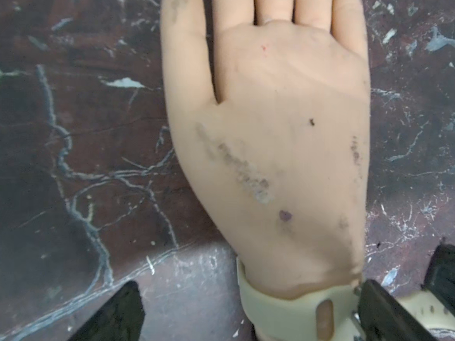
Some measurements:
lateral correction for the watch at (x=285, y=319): Right.
